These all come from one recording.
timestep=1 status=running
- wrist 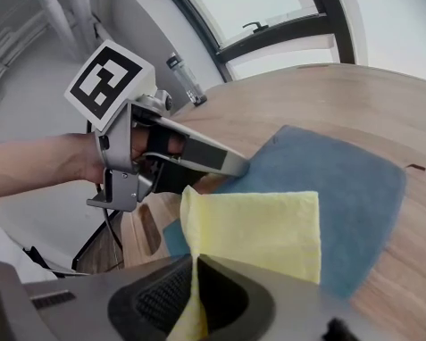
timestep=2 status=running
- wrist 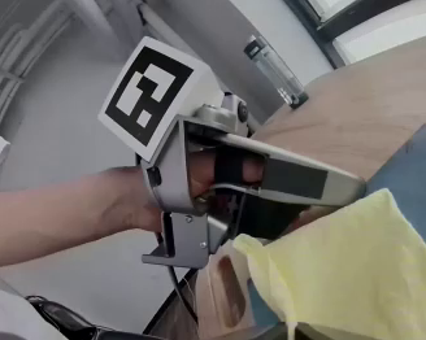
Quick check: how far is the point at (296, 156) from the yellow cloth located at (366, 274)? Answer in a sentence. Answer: I get 83mm.
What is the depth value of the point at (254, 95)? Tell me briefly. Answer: About 1656mm.
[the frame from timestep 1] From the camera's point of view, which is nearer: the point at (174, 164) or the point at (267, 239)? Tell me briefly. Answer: The point at (267, 239), it seems.
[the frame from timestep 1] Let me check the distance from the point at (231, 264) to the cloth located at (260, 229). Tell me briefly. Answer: Just about 42mm.
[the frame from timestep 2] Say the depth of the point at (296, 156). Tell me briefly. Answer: 112mm.
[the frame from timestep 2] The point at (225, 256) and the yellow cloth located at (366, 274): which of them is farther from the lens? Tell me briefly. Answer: The point at (225, 256).
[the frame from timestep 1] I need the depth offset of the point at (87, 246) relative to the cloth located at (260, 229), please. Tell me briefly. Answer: Roughly 1539mm farther from the camera.
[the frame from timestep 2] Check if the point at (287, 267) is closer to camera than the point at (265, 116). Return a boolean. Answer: true
